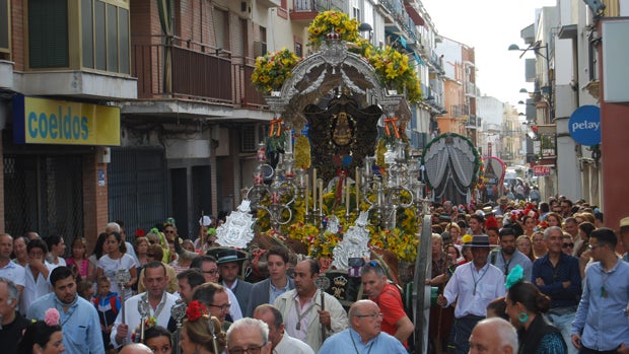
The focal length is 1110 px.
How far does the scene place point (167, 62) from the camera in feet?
68.6

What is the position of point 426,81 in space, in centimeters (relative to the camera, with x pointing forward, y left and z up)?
(7325, -738, 628)

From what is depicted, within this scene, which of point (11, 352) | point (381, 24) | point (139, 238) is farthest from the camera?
point (381, 24)

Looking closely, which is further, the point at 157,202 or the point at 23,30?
the point at 157,202

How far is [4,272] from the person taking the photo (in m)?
11.3

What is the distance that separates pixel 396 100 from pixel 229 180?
37.9ft

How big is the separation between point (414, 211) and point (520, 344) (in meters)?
9.02

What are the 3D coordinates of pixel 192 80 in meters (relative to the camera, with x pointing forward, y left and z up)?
(21.81, 2.40, 1.89)

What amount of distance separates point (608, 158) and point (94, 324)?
11118 mm

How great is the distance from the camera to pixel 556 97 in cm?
3884

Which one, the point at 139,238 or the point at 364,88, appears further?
the point at 364,88

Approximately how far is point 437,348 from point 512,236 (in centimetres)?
164

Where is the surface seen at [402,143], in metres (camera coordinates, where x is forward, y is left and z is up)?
(16.94, -1.34, 0.51)

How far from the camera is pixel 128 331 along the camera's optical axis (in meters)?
8.62

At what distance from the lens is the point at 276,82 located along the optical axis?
17.3 metres

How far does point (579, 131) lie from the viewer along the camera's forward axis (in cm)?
1892

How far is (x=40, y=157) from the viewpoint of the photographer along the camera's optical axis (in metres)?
17.1

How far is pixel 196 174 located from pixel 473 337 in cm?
1956

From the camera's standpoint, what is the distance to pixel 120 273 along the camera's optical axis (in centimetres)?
870

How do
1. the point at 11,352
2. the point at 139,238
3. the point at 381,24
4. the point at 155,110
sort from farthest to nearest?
1. the point at 381,24
2. the point at 155,110
3. the point at 139,238
4. the point at 11,352

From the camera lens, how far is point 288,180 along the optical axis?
16.4m

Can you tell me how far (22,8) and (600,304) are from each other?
1019 centimetres

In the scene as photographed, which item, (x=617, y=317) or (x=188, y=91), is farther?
(x=188, y=91)
